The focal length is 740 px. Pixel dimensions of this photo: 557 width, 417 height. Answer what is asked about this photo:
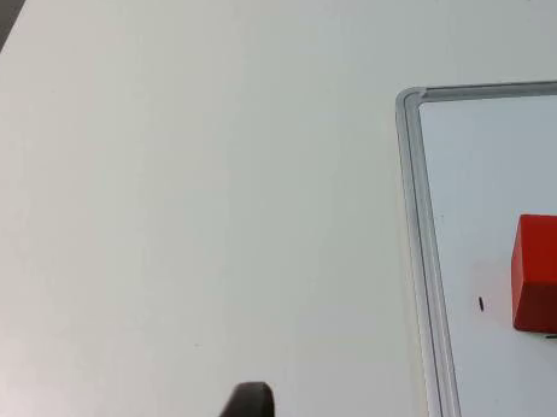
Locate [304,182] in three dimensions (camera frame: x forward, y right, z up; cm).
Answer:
(53.0, 1.9, 1.9)

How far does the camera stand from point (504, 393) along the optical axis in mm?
403

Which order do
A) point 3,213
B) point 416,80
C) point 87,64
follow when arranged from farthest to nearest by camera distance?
1. point 87,64
2. point 416,80
3. point 3,213

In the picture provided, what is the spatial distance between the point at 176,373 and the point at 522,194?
25.8 cm

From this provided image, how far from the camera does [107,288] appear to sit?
48.0cm

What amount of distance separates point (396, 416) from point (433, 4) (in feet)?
1.346

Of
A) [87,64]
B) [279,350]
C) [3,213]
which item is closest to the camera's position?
[279,350]

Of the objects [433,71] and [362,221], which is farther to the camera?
[433,71]

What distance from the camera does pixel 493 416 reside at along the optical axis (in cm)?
39.4

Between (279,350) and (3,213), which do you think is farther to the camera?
(3,213)

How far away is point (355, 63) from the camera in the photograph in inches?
24.49

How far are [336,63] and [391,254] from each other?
0.213 metres

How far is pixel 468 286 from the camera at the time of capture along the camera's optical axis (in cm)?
45.3

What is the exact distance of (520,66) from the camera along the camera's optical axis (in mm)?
599

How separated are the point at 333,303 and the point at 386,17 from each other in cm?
31.5

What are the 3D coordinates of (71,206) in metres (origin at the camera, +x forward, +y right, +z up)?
(0.533, -0.147, 0.001)

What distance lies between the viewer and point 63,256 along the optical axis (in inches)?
19.79

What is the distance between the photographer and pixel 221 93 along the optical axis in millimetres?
609

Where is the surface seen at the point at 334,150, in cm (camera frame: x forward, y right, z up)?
(55.1, 4.2, 4.4)

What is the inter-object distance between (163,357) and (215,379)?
0.117ft

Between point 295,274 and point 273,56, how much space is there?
0.239 m

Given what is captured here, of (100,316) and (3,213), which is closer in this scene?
(100,316)

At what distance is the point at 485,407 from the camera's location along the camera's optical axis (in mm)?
398
